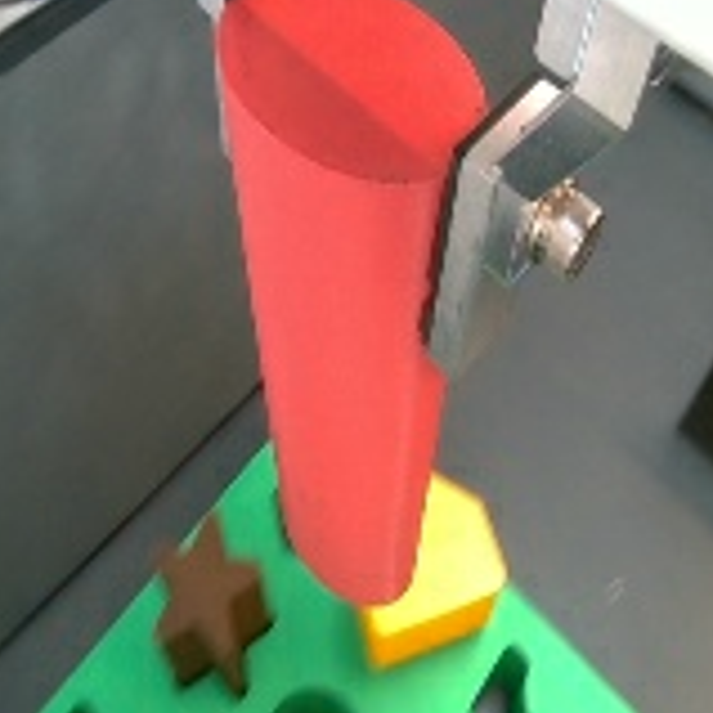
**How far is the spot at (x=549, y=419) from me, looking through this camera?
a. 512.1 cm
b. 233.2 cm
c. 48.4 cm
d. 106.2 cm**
c

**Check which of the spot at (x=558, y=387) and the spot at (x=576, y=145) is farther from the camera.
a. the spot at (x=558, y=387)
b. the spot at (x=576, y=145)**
a

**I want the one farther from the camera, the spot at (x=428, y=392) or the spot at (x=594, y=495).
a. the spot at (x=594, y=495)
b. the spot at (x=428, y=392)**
a

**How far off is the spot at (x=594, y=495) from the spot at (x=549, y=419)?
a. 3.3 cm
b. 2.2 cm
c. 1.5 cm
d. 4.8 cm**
d

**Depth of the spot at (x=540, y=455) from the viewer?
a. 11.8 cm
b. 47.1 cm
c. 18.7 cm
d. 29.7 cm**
b

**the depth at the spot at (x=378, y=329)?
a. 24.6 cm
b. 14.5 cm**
b

